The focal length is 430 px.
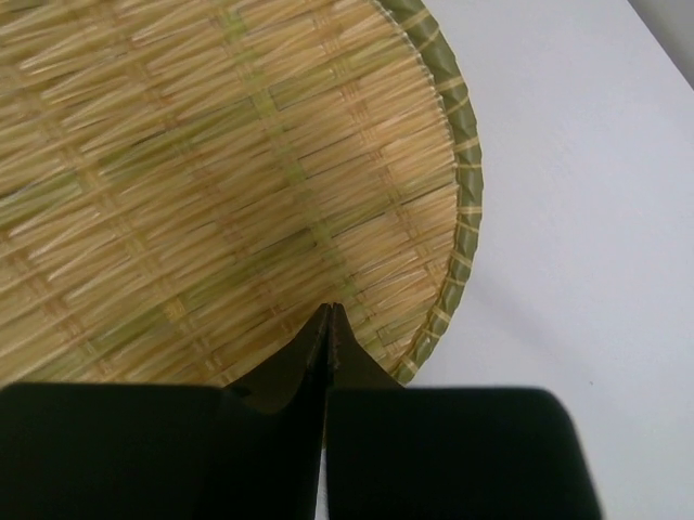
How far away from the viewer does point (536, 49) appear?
178mm

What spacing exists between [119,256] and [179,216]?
2.2cm

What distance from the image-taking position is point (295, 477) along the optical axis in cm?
6.2

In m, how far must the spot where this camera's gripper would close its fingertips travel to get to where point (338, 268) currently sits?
0.016

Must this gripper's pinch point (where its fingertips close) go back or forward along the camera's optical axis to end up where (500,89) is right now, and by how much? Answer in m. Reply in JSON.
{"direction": "forward", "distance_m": 0.025}

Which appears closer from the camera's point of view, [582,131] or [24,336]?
[24,336]

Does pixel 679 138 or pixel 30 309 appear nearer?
pixel 30 309

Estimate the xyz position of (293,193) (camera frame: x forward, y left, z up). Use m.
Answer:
(0.145, 0.018, 0.024)

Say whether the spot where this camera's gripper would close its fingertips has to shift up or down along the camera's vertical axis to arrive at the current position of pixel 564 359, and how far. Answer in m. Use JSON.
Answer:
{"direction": "down", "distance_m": 0.027}

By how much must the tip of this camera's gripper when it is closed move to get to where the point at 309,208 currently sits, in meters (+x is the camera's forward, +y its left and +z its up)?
(-0.003, 0.007, 0.036)

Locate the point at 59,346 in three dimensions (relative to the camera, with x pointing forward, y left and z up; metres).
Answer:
(0.132, 0.090, -0.026)

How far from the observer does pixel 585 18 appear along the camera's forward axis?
183mm

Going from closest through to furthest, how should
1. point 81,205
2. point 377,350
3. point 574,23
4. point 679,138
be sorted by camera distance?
1. point 81,205
2. point 377,350
3. point 574,23
4. point 679,138

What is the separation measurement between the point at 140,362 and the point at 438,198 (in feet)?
0.387

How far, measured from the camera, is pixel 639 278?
202 millimetres

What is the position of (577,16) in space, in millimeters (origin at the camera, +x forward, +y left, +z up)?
(182, -100, 107)

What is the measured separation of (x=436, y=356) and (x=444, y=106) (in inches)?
3.86

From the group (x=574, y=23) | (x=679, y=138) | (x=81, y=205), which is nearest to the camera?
(x=81, y=205)

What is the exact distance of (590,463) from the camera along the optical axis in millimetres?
202

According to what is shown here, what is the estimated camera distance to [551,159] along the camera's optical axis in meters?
0.184

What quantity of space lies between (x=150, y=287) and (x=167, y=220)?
0.074ft

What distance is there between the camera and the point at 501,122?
0.176m

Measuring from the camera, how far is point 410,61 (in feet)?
0.495

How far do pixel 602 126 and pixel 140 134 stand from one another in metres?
0.190

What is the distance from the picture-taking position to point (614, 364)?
202 mm

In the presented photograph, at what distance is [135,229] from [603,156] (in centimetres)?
19.6

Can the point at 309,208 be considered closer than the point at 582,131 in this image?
Yes
